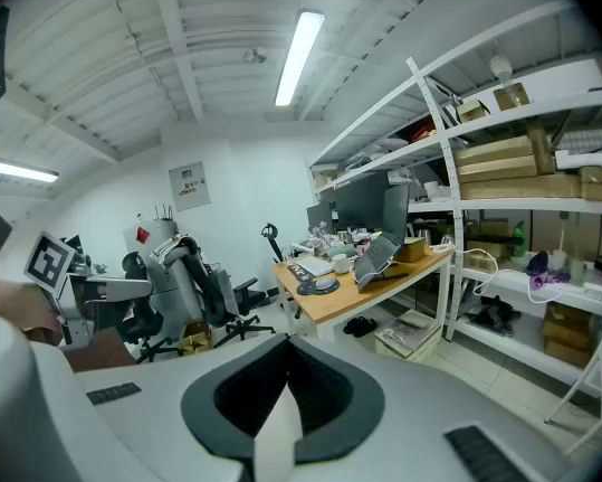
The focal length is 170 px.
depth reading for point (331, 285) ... 0.80 meters
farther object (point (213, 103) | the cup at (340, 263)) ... point (213, 103)
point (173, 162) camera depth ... 1.78 meters
